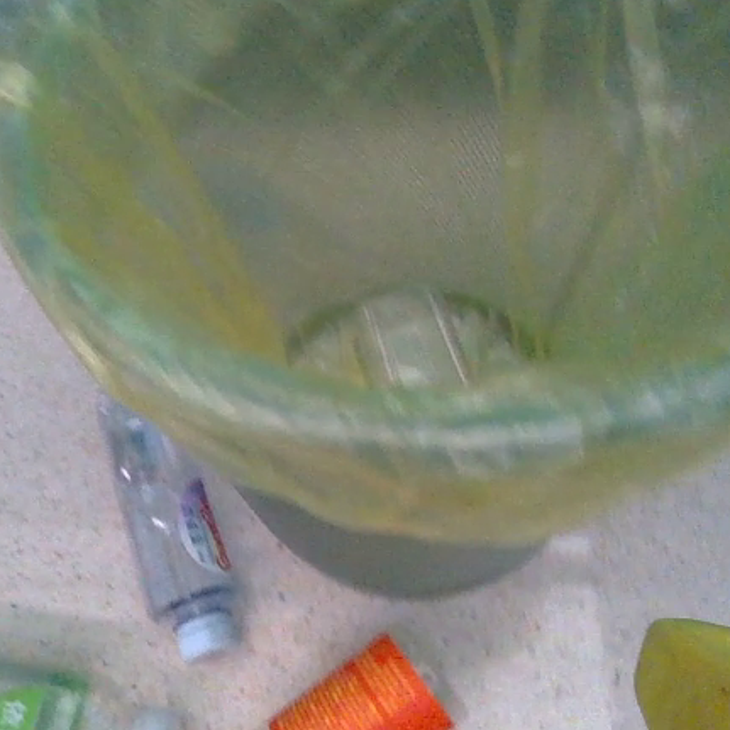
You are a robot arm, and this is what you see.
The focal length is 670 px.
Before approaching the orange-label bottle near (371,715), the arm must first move 3cm to the right and 19cm down.
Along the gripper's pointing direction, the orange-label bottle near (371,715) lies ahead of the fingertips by 15cm.
